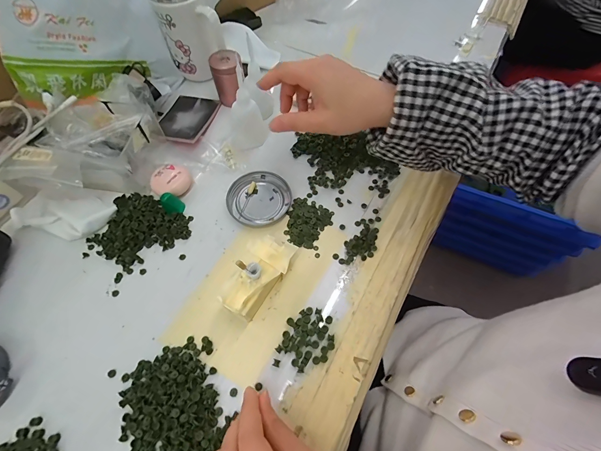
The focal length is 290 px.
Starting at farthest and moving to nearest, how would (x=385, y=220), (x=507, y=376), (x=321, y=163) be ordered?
(x=321, y=163)
(x=385, y=220)
(x=507, y=376)

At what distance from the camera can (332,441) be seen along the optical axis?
254mm

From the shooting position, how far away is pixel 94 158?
324 mm

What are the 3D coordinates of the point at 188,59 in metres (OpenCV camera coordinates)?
(-0.171, -0.252, 0.437)

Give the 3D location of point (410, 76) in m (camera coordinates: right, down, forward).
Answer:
(0.096, -0.130, 0.251)

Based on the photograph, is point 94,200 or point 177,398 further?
point 94,200

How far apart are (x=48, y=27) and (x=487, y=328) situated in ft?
1.979

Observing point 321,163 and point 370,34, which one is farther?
point 370,34

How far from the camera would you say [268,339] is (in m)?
0.290

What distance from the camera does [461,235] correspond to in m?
1.036

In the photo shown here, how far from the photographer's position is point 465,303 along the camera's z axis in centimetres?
105.2

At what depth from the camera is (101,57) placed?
0.422 metres

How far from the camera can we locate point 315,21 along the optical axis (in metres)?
0.561

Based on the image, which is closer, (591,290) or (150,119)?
(591,290)

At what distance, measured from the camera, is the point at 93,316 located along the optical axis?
304 mm

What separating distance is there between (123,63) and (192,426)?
0.499 meters

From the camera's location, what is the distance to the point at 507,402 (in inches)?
7.96

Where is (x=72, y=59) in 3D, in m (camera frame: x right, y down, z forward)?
(-0.316, -0.230, 0.397)

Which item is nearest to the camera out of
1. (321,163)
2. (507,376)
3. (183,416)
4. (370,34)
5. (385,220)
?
(507,376)

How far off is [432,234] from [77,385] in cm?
40.7

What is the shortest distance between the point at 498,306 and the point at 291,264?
102.7cm

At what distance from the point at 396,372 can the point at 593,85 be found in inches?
13.65

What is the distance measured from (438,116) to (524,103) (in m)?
0.075
